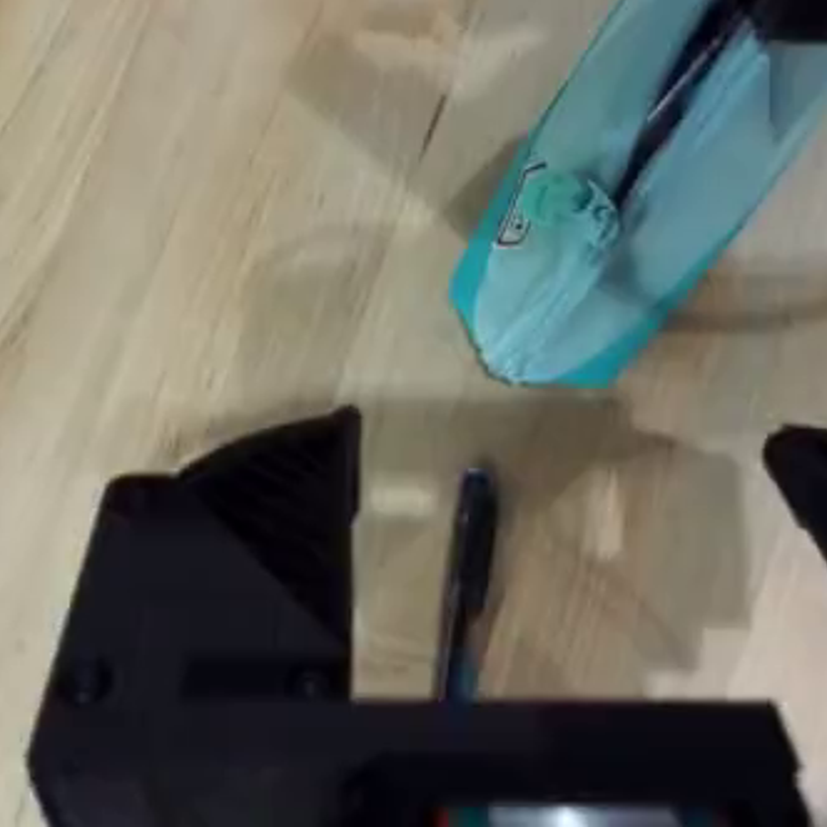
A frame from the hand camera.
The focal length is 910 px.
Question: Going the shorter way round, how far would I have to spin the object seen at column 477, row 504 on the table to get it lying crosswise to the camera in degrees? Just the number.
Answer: 82

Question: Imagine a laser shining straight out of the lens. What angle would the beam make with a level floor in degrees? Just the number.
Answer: 84

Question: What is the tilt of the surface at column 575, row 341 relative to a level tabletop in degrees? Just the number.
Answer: 69

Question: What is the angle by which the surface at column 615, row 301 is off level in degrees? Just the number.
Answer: 68

